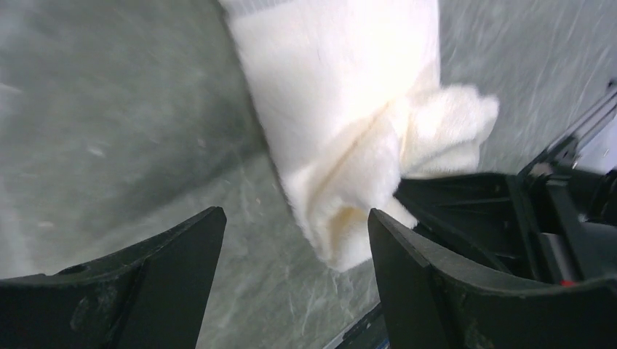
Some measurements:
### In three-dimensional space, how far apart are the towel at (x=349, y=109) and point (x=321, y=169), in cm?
4.2

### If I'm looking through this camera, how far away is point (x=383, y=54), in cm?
20.3

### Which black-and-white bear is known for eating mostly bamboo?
The giant panda

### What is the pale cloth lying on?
A grey surface

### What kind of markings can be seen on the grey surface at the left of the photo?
It has blurry, lighter patches scattered over it.

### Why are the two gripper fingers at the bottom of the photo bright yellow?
They aren't yellow; the gripper fingers are black.

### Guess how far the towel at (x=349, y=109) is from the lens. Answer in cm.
19.9

